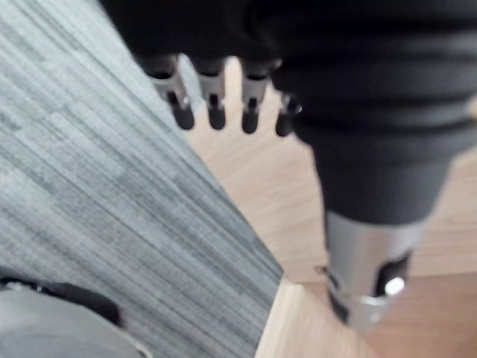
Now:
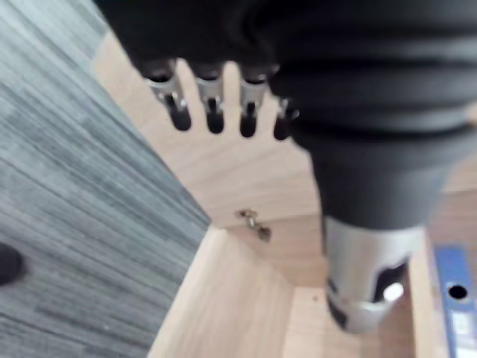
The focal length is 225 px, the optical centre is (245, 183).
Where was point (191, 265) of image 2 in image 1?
[266, 326]
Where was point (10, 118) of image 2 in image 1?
[120, 178]
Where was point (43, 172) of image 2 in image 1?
[142, 225]
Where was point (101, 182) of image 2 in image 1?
[186, 232]
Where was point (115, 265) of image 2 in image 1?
[196, 320]
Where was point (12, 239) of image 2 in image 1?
[113, 291]
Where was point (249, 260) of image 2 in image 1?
[329, 322]
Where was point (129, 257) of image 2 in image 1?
[208, 312]
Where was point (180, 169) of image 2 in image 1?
[258, 219]
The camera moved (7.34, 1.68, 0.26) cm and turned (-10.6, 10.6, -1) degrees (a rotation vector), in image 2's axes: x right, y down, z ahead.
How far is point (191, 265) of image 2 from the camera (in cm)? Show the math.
Match in image 1: (266, 326)
Lens distortion: small
Corrected for the turn = (266, 326) rotated by (10.6, -10.6, 1) degrees = (222, 273)
Parallax in x = 222 - 191 = 31 px
Pixels from centre = 222 - 245 = -23 px
Depth = (focal length * move right - pixels from centre * move ahead) / parallax = (225 * 7.34 - (-23) * 0.26) / 31 = (1651.5 - (-5.98)) / 31 = 1657.48 / 31 = 53.5 cm
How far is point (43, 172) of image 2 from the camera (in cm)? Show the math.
Match in image 1: (142, 225)
Lens distortion: small
Corrected for the turn = (142, 225) rotated by (10.6, -10.6, 1) degrees = (88, 183)
Parallax in x = 88 - 43 = 45 px
Pixels from centre = 88 - 245 = -157 px
Depth = (focal length * move right - pixels from centre * move ahead) / parallax = (225 * 7.34 - (-157) * 0.26) / 45 = (1651.5 - (-40.82)) / 45 = 1692.32 / 45 = 37.6 cm
